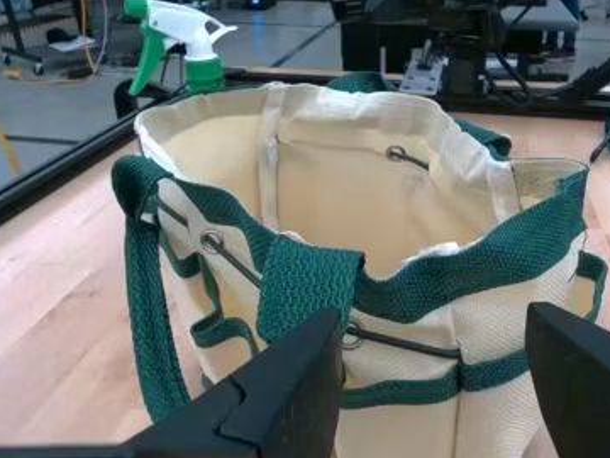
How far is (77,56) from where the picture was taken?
14.395ft

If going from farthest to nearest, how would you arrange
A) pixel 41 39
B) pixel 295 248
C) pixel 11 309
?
1. pixel 41 39
2. pixel 11 309
3. pixel 295 248

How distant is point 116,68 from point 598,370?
15.552 feet

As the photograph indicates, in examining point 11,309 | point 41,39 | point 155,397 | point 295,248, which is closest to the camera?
point 295,248

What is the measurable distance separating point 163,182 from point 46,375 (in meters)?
0.183

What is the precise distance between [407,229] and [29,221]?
0.343m

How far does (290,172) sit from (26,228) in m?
0.272

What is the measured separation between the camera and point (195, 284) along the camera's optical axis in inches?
8.81

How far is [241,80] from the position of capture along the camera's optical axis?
79.4 cm

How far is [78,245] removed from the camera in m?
0.446

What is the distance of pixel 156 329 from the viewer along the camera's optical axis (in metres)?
0.192

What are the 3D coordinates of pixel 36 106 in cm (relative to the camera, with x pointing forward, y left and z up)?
(370.6, 167.8, 77.9)

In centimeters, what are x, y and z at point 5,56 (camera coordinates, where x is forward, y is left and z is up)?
(466.5, 234.1, 136.5)

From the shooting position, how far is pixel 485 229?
0.697 ft

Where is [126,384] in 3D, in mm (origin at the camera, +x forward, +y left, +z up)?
(310, 95, -83)

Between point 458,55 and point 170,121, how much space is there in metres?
0.527

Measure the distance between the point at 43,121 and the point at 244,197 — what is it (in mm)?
3520

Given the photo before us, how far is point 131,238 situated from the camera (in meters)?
0.209

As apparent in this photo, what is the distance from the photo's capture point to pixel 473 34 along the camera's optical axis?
26.16 inches

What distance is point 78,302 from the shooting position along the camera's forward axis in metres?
0.378

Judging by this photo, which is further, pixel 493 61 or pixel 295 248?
pixel 493 61

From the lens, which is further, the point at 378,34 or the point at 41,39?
the point at 41,39

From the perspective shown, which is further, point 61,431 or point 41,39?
point 41,39
